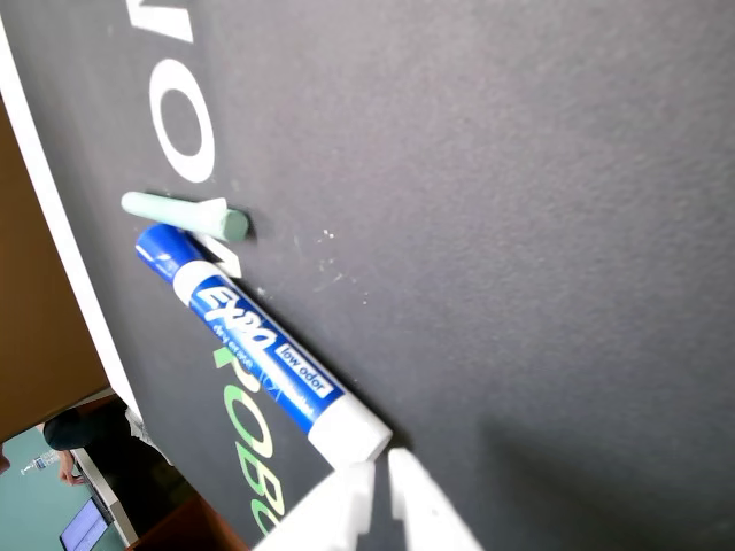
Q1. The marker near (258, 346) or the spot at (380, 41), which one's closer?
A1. The spot at (380, 41).

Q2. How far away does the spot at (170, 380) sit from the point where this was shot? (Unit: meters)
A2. 0.256 m.

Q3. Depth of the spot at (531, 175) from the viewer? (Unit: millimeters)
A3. 67 mm.

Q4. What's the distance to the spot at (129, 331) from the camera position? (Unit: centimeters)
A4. 27.6 cm.

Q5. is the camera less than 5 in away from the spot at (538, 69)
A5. Yes.

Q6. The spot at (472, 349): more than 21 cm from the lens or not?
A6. No.

